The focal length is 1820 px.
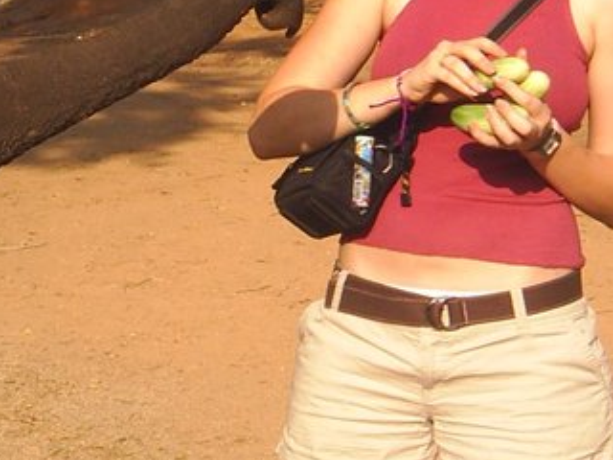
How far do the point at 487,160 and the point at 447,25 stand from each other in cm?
25

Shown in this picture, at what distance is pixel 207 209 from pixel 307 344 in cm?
600

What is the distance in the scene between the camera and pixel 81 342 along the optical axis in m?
7.25

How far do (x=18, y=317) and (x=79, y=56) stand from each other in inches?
175

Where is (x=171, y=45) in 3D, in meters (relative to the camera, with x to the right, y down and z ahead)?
(-0.25, -0.34, 3.30)

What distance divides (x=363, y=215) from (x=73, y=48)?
2.09 feet

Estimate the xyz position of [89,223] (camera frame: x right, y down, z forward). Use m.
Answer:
(-1.09, -0.03, 9.06)

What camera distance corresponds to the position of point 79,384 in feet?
22.1

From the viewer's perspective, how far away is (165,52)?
3.30m

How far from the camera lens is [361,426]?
3.17m

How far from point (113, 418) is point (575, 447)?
3.47m

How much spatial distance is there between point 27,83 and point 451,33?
0.75 meters

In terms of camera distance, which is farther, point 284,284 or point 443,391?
point 284,284

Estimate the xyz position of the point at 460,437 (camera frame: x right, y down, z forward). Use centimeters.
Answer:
(26, 35, 314)

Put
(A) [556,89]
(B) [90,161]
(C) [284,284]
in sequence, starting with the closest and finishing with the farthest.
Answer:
1. (A) [556,89]
2. (C) [284,284]
3. (B) [90,161]

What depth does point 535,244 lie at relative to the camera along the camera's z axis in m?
3.12

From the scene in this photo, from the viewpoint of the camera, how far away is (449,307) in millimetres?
3089

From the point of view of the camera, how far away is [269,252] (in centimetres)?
843

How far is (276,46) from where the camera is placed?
48.7ft

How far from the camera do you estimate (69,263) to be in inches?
329

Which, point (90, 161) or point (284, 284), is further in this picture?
point (90, 161)

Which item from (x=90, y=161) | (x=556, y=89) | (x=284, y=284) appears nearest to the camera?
(x=556, y=89)
